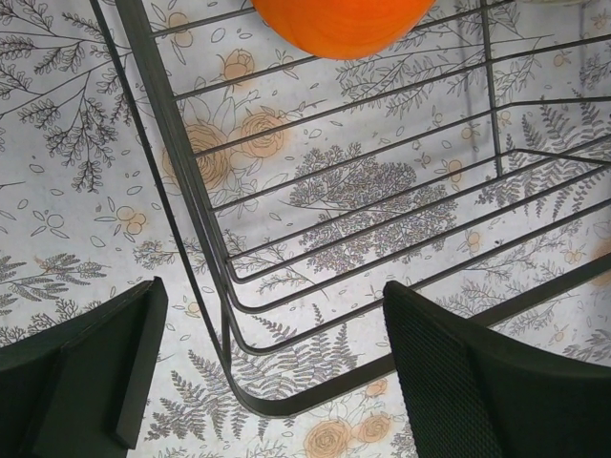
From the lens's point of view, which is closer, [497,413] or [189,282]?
[497,413]

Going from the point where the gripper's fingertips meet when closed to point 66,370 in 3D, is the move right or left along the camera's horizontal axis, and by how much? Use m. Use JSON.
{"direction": "left", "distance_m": 0.035}

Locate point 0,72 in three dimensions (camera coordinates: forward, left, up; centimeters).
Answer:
(19.0, 14.9, 7.7)

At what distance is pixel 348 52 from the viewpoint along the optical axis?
0.212 m

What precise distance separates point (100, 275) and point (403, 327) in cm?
18.1

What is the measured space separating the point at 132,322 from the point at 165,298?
3.7 cm

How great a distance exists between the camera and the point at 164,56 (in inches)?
8.44

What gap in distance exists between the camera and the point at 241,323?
269 mm

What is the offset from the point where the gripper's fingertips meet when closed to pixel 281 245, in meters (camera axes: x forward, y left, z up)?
(0.117, 0.004, 0.010)

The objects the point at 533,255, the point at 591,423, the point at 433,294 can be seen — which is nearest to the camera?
the point at 591,423

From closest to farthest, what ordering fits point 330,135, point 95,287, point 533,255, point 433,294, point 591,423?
point 591,423, point 95,287, point 330,135, point 433,294, point 533,255

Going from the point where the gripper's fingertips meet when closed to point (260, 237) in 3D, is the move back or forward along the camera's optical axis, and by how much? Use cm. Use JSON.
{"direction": "forward", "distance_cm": 11.0}

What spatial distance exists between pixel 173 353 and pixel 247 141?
14.2 cm

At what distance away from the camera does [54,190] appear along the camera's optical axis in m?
0.211

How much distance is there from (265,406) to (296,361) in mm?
134

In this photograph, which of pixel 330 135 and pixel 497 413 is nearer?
pixel 497 413

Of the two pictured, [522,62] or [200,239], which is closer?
[200,239]

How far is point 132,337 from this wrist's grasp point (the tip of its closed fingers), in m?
0.053

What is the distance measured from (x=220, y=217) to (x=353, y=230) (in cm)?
9.1

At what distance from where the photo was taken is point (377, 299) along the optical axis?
0.302 m

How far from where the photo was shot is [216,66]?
225mm

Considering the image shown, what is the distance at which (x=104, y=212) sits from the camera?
0.223 m

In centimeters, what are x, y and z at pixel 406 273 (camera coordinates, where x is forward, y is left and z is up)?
(30.6, -7.3, -3.2)

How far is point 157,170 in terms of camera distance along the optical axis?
8.94 inches

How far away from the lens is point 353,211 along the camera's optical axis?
0.277 m

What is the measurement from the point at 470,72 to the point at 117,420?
0.286m

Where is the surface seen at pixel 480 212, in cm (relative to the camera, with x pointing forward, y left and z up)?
(31.5, -13.0, 1.2)
